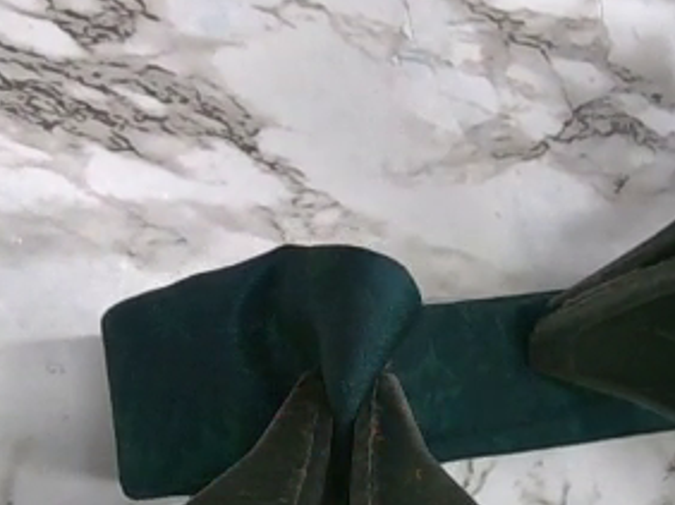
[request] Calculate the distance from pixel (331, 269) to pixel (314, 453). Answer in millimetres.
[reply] The 3D distance between pixel (331, 269) and pixel (314, 453) comes to 45mm.
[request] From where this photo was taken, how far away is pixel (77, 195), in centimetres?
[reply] Along the camera's viewing axis, pixel (77, 195) is 20.6cm out.
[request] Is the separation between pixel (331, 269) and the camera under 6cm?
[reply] No.
